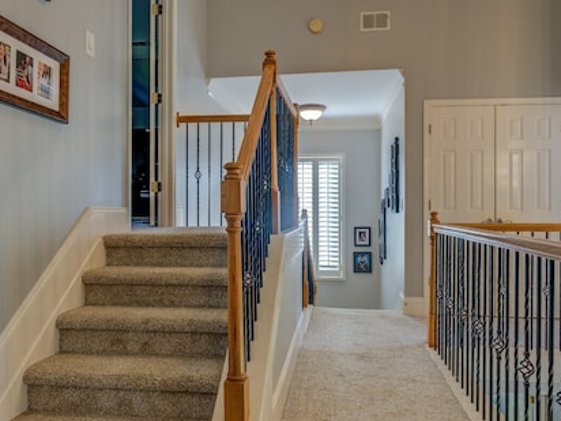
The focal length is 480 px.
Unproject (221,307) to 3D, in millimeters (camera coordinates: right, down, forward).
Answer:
(-306, 500, 2427)

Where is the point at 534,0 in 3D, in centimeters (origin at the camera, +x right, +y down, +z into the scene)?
(238, -195, 463)

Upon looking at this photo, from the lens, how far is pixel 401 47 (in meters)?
4.77

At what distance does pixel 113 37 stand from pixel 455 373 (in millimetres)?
3016

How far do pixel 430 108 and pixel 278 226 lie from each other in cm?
277

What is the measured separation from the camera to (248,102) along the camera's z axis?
20.5 feet

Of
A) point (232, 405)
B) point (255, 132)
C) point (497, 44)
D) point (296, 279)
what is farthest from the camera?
point (497, 44)

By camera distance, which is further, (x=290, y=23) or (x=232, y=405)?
(x=290, y=23)

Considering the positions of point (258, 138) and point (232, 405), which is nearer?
point (232, 405)

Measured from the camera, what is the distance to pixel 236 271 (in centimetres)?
170

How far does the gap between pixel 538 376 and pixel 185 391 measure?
1347 mm

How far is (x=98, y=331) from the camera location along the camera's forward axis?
2289 mm

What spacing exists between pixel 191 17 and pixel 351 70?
63.9 inches

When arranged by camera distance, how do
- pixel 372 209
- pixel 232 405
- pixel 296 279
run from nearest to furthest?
pixel 232 405 → pixel 296 279 → pixel 372 209

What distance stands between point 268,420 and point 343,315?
9.10 ft

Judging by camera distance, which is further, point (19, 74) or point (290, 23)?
point (290, 23)

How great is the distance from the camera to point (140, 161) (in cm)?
507

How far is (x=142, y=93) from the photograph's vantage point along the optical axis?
16.8ft

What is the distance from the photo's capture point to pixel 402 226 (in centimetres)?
501

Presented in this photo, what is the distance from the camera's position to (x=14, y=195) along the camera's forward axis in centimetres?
211

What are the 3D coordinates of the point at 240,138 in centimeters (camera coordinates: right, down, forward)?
(-49, -86, 581)

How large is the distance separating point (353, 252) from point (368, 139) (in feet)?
6.11

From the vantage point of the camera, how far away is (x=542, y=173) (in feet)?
15.0
